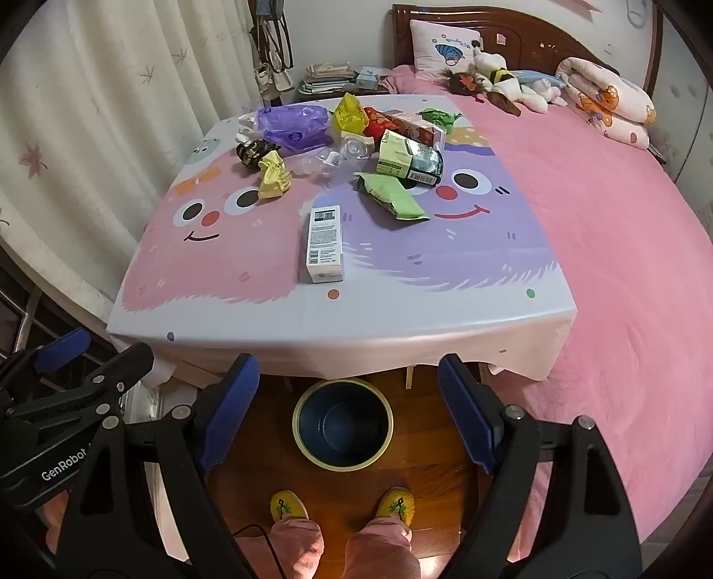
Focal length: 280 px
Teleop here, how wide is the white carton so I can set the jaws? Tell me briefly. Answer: I'd estimate 4.0 centimeters.
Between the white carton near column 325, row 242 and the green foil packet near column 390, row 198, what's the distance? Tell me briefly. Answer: roughly 10.2 centimeters
